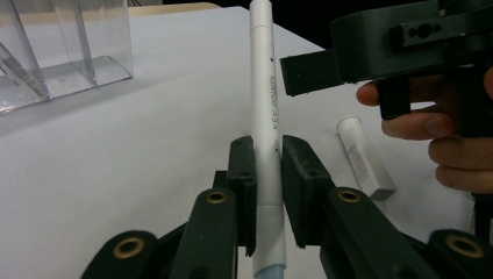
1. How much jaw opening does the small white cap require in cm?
The estimated width of the small white cap is 2.4 centimetres.
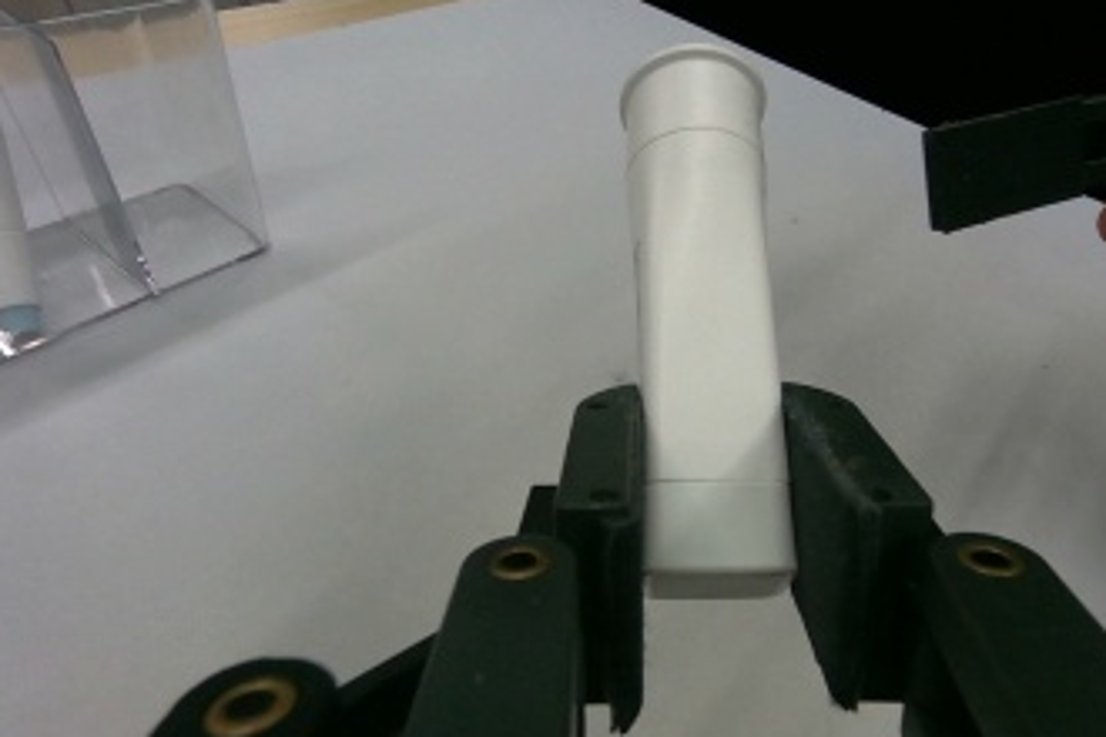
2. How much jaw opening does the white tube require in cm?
The estimated width of the white tube is 1.8 centimetres.
